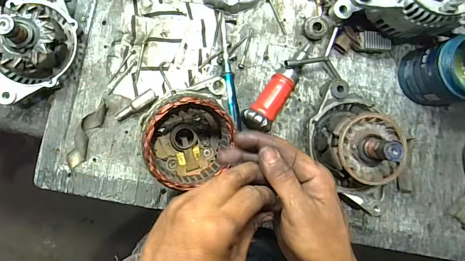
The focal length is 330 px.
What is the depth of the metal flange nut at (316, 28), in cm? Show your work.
Edges: (302, 28), (328, 28)
Actual size parallel to the image plane: about 4.1 cm
Size in pixels = 328 - 302 = 26 px
Distance = focal length * actual size / size in pixels = 330 * 4.1 / 26 = 52.0 cm
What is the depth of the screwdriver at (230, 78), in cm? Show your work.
Edges: (220, 14), (238, 130)
Actual size parallel to the image plane: about 18.0 cm
Size in pixels = sqrt((238 - 220)^2 + (130 - 14)^2) = 117 px
Distance = focal length * actual size / size in pixels = 330 * 18.0 / 117 = 50.8 cm
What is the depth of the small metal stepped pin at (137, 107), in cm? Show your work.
Edges: (116, 120), (155, 93)
Actual size parallel to the image plane: about 7.0 cm
Size in pixels = sqrt((155 - 116)^2 + (120 - 93)^2) = 47 px
Distance = focal length * actual size / size in pixels = 330 * 7.0 / 47 = 49.1 cm
